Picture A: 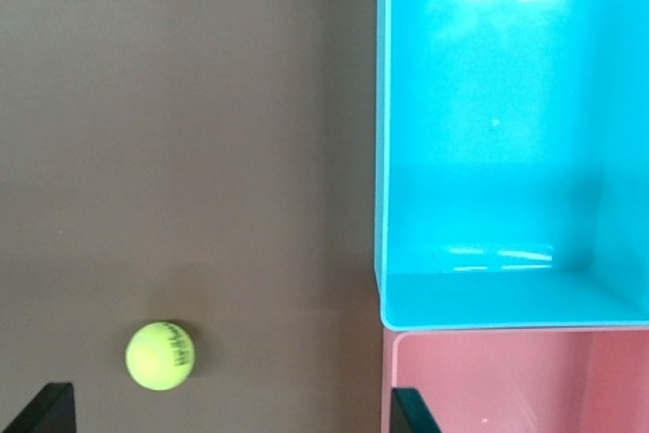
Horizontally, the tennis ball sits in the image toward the left.
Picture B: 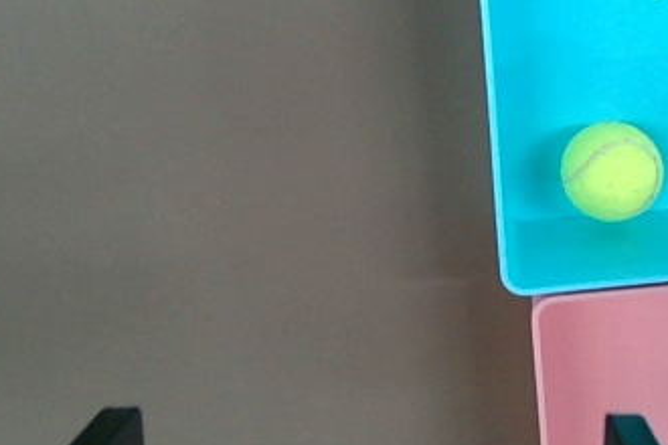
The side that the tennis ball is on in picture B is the right.
